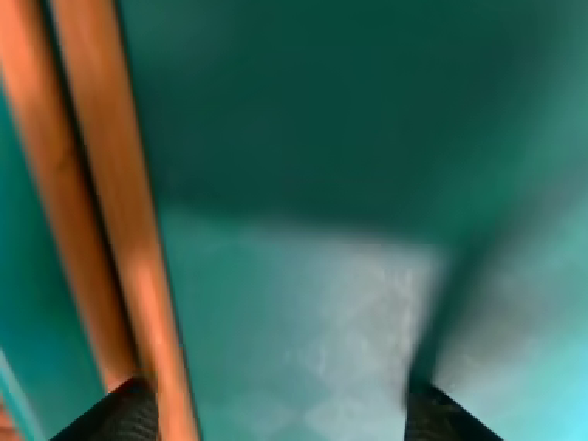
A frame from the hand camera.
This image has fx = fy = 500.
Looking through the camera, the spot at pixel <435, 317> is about 3.6 inches away.
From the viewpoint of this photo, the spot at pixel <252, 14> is 2.7 inches away.
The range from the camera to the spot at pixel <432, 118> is 2.9 inches.
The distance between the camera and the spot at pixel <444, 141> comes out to 2.9 inches.
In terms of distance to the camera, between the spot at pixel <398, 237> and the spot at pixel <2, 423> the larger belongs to the spot at pixel <2, 423>.
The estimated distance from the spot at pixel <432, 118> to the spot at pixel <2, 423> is 5.1 inches.
